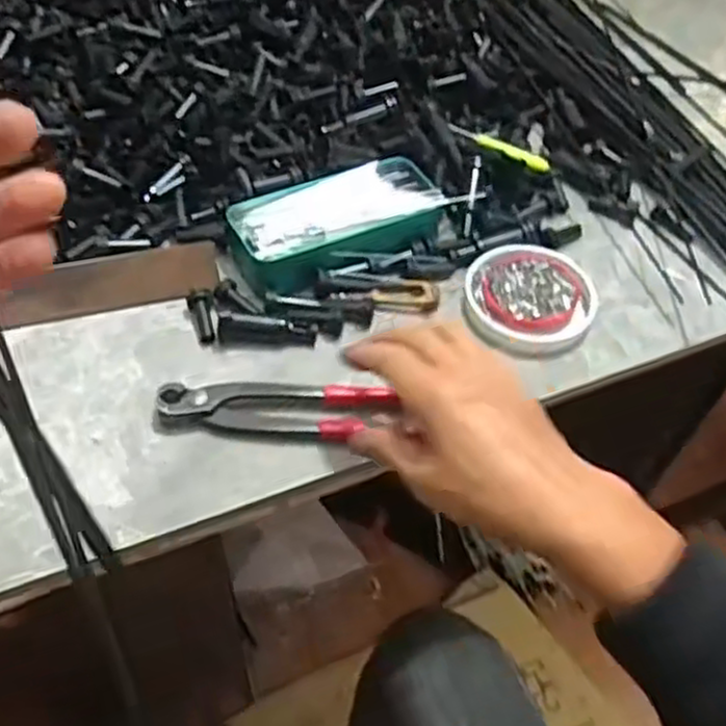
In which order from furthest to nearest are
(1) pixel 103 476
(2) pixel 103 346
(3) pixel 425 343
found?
(2) pixel 103 346, (1) pixel 103 476, (3) pixel 425 343

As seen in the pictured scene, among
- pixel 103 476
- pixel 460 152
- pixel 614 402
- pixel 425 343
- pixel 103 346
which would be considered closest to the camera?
pixel 425 343

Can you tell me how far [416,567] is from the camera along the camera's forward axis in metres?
1.254

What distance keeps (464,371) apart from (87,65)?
434mm

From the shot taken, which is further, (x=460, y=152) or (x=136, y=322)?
(x=460, y=152)

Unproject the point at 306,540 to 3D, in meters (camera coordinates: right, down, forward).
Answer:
(-0.092, 0.287, 1.253)

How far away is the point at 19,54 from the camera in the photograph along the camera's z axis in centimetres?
63.8

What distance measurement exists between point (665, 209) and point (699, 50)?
13.08 inches

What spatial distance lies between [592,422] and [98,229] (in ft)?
1.783

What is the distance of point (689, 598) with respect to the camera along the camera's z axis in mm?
334

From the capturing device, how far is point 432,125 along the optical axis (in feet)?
2.106

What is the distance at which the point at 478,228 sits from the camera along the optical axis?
604 mm

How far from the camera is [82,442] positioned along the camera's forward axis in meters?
0.464

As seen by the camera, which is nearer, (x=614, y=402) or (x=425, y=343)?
(x=425, y=343)

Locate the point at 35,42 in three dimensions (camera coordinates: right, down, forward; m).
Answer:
(-0.279, -0.273, 0.645)

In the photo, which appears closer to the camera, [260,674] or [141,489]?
[141,489]

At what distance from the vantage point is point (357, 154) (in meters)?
0.595

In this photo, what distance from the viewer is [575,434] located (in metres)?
0.843

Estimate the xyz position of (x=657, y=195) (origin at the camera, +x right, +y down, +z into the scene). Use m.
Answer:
(0.241, -0.138, 0.636)

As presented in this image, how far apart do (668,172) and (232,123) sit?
360mm

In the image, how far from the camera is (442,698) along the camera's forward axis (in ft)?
1.920

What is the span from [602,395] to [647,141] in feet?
0.901

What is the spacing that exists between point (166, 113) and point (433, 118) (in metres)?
0.220
